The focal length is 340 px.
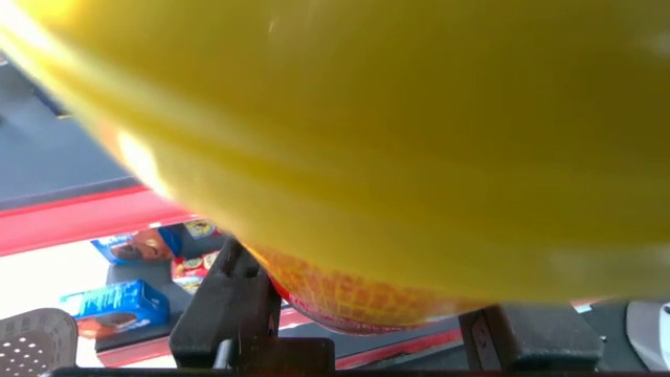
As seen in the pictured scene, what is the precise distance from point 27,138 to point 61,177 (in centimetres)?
6.0

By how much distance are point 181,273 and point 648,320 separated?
577 mm

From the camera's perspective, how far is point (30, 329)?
0.262 m

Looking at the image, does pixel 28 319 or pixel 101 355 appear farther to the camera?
pixel 101 355

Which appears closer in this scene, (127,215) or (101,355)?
(127,215)

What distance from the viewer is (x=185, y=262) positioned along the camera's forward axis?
571 mm

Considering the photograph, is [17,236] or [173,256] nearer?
[17,236]

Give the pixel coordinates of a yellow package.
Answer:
(366,136)

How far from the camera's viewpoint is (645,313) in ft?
0.984

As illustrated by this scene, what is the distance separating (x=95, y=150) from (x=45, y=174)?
0.042m

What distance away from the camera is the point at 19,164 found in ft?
0.944

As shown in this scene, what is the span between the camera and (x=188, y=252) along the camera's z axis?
613 millimetres

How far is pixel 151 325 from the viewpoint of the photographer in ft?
1.844

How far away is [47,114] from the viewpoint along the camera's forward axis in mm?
317

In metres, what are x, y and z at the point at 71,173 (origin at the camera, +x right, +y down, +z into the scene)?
(-0.222, -0.016, 0.286)

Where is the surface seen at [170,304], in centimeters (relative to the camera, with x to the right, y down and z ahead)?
(-27.7, 18.8, 57.5)

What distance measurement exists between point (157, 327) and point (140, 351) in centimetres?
4.5

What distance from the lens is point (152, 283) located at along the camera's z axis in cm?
59.0
